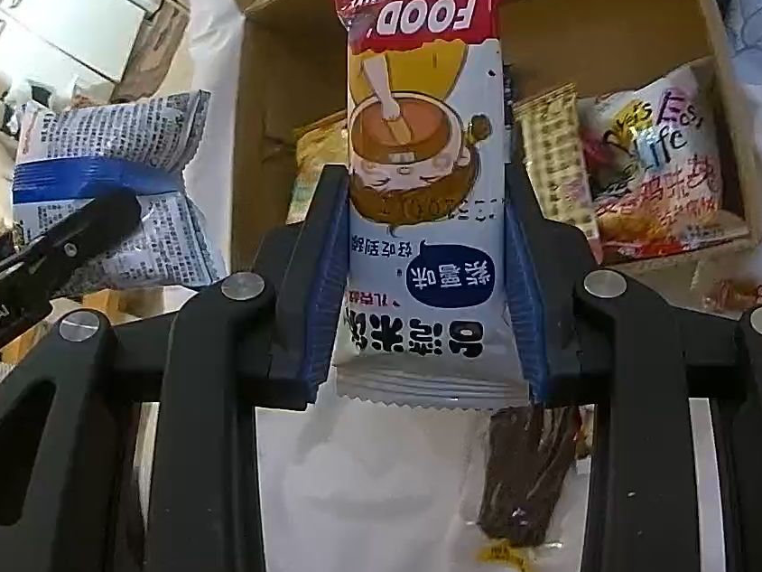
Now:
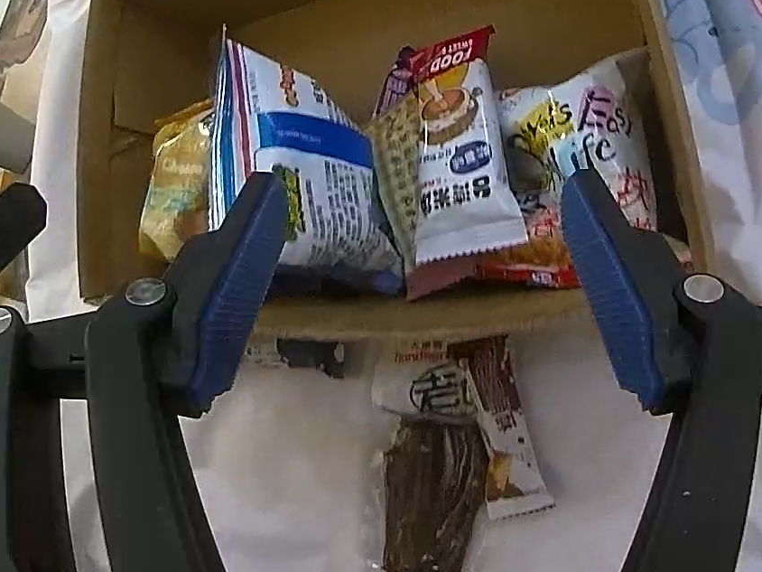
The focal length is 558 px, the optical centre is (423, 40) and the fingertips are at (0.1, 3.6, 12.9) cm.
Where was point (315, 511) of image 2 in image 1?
[423, 473]
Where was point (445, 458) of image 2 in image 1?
[544, 420]
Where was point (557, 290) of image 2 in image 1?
[639, 261]
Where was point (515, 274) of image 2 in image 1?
[606, 249]
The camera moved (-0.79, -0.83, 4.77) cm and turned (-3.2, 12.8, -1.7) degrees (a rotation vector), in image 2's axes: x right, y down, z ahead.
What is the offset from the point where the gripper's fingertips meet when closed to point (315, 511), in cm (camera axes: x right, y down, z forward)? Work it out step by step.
Match in image 1: (423, 473)
Lens distortion: too large to triangulate
Depth by eye ≈ 20.2 cm
Right of the camera ≈ -5.4 cm
Down from the camera ≈ 23.7 cm
Offset = (right, down, depth) − fingertips = (-5.4, 23.7, 20.2) − (0.1, 3.6, 12.9) = (-5.5, 20.1, 7.3) cm
Between the fingers? no
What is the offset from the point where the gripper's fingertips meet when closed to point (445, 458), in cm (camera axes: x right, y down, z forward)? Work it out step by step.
Match in image 1: (544, 420)
Lens distortion: too large to triangulate
Depth by eye ≈ 19.6 cm
Right of the camera ≈ 1.0 cm
Down from the camera ≈ 18.5 cm
Offset = (right, down, depth) − fingertips = (1.0, 18.5, 19.6) − (0.1, 3.6, 12.9) = (0.9, 14.9, 6.7) cm
Between the fingers? no
